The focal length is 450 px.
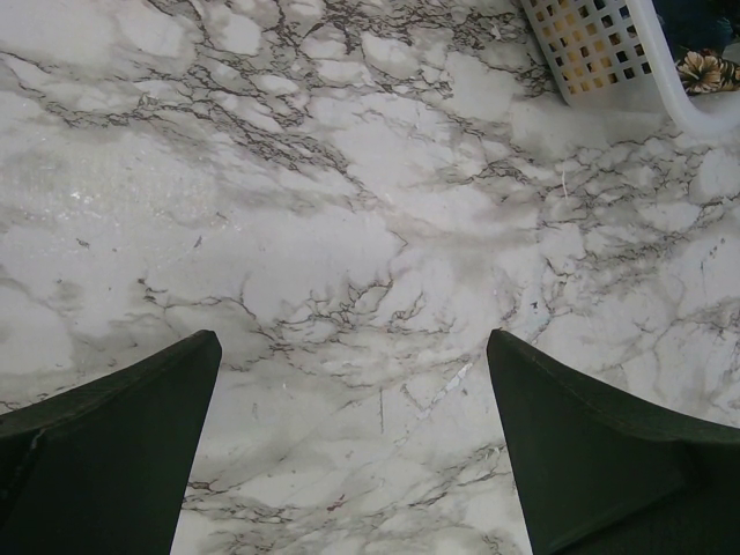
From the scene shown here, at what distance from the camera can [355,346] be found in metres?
0.29

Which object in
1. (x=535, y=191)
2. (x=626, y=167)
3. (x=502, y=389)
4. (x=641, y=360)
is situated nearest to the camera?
(x=502, y=389)

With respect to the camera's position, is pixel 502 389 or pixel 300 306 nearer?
pixel 502 389

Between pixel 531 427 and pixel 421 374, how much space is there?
203 millimetres

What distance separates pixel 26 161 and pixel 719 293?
544 mm

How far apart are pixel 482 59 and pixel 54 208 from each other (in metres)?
0.27

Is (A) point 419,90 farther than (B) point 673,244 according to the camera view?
No

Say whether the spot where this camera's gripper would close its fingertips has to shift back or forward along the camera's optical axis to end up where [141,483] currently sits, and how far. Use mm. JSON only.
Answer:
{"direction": "back", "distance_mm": 49}

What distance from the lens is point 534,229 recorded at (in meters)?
0.34

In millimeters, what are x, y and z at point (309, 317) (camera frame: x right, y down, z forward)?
(-40, 21, 279)

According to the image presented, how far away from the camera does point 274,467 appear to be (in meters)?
0.28

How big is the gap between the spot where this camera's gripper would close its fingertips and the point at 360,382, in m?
0.15

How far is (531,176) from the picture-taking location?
0.33 metres

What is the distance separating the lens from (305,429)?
0.933 ft

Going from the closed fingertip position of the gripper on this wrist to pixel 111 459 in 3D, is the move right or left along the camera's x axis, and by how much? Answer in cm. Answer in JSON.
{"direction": "left", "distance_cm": 4.5}

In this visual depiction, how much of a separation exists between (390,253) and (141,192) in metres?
0.15

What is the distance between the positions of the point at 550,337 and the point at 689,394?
18.6cm

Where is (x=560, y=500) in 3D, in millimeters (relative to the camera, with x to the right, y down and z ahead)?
(39, 46, 95)

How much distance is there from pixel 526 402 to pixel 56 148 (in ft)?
0.80

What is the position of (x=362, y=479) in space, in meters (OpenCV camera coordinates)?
(-0.008, 0.131, 0.302)

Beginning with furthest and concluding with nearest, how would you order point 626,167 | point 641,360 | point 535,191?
point 641,360 > point 626,167 > point 535,191

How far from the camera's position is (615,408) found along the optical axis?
83 millimetres

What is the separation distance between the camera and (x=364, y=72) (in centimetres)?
27.7

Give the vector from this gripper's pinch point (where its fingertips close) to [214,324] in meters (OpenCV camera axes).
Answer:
(-0.084, 0.005, 0.109)

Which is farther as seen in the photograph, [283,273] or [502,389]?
[283,273]

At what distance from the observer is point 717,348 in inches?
16.99

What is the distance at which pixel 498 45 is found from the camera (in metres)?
0.31
